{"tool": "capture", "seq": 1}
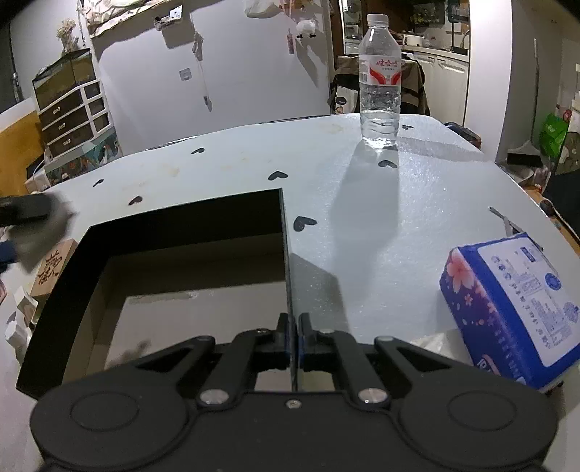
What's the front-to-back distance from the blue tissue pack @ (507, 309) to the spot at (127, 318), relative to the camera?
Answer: about 8.3 cm
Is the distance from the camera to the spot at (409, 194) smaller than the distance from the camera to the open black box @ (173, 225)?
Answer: no
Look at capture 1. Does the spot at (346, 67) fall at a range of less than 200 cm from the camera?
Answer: yes
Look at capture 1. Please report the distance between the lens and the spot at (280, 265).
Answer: about 23.1 cm
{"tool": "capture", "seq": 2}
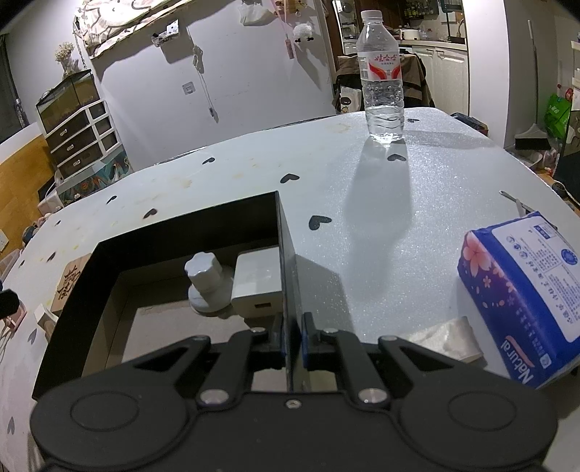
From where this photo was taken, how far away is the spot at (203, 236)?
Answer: about 22.7 cm
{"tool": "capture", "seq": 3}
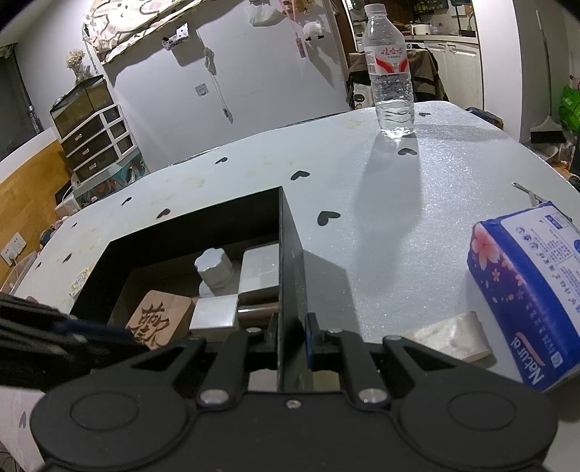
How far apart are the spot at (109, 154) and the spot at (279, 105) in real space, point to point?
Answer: about 84.5 cm
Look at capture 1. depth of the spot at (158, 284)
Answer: about 22.9 cm
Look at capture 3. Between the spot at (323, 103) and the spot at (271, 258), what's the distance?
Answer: about 115.3 cm
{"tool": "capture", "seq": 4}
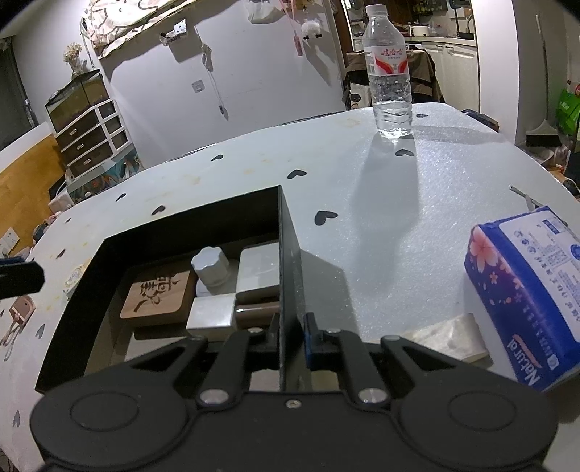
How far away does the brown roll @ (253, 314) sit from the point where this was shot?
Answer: about 18.0 cm
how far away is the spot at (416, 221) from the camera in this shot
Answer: about 23.6 cm
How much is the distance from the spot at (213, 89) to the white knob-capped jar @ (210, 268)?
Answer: about 117.9 cm
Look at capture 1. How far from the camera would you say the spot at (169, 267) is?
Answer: about 24.2 cm
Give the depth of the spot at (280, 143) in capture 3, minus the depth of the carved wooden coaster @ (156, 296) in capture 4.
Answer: 25.9 cm
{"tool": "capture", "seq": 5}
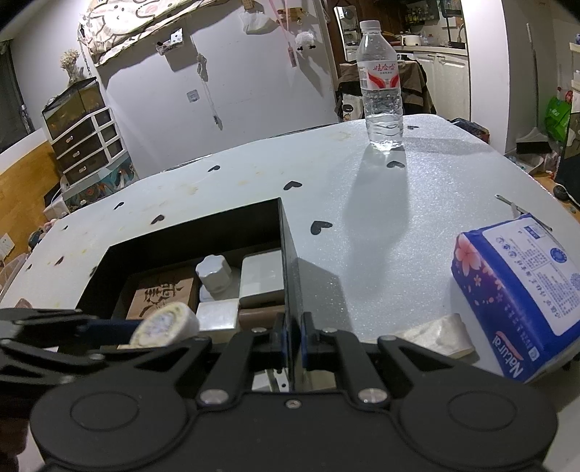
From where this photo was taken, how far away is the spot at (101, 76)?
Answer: about 87.1 cm
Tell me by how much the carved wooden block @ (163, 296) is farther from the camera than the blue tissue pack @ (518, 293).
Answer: about 10.9 cm
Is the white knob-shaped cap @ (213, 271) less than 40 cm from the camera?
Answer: yes
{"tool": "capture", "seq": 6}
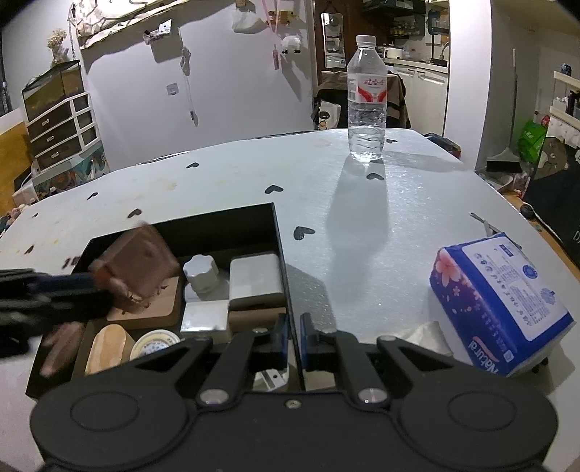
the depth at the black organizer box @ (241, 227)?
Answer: about 23.5 cm
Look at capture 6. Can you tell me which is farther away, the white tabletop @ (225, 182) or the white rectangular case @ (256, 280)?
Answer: the white tabletop
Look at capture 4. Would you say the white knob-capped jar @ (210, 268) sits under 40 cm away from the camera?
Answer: yes
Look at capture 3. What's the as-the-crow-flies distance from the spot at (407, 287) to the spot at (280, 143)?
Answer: about 38.1 cm
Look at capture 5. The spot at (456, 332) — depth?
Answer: about 15.5 cm
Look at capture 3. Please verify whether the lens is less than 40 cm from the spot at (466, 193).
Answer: yes
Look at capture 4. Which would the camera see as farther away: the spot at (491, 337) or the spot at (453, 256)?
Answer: the spot at (453, 256)
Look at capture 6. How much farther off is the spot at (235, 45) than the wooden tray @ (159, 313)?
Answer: about 70.9 cm
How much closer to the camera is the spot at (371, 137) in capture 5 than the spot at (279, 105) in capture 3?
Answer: 69.9 cm
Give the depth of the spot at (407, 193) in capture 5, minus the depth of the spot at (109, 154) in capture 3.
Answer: -69.7 cm
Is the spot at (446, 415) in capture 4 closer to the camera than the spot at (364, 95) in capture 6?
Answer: yes
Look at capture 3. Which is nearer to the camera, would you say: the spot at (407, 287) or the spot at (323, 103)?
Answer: the spot at (407, 287)
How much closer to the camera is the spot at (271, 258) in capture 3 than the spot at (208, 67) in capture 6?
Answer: 75.2 cm
